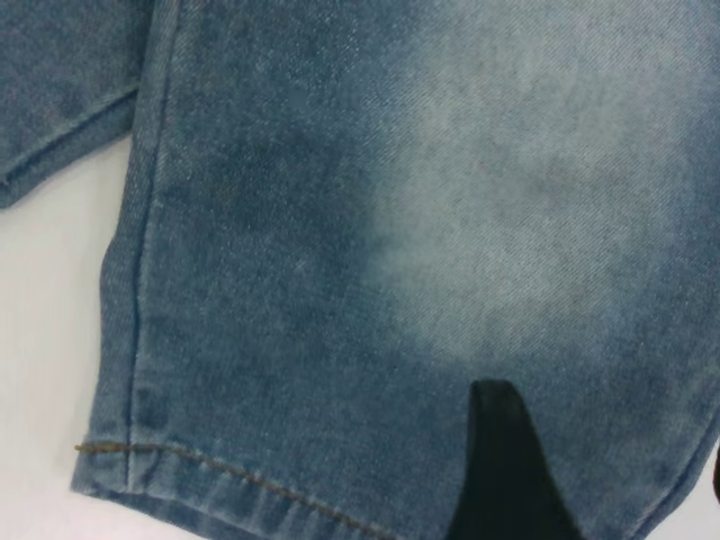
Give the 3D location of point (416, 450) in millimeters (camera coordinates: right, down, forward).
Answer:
(17, 60, 240)

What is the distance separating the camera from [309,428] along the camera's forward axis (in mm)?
237

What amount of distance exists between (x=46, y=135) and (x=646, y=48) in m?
0.189

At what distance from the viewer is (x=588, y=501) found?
243mm

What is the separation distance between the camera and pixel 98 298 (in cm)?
22.7

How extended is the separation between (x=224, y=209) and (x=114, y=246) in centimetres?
3.7

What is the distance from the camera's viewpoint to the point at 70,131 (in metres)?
0.215

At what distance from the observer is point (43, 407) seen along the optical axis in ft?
0.752

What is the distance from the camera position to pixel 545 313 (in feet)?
0.756

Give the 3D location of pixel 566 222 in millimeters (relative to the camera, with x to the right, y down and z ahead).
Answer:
(65, -18, 227)

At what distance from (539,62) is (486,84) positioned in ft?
0.060

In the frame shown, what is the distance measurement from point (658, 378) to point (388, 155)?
11.8 centimetres

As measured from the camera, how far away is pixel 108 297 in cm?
22.3

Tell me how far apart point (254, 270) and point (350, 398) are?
55 mm

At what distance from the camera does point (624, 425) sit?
237 mm

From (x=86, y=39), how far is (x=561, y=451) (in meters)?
0.203

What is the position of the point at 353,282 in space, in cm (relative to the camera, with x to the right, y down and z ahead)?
(-0.4, 0.2, 22.4)

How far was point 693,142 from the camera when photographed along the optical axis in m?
0.225
